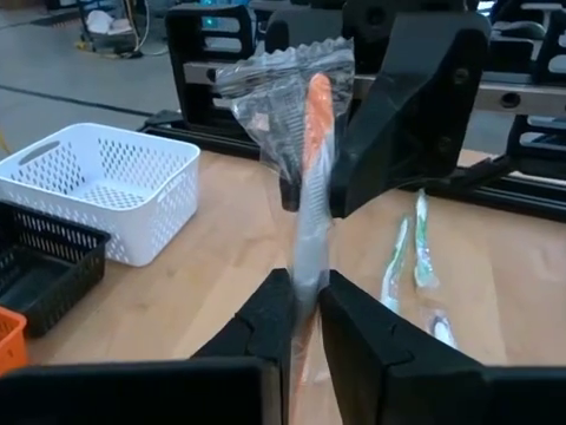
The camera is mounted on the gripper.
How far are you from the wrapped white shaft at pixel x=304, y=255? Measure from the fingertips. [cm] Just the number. 1.8
